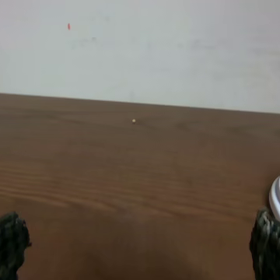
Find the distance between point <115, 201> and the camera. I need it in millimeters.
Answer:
332 millimeters
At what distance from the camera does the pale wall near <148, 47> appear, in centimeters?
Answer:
54.6 centimeters
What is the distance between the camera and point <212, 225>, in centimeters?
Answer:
30.4 centimeters
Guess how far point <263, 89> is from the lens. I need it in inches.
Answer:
22.5 inches
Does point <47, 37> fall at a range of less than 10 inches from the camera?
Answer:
No
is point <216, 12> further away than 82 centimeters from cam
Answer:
No
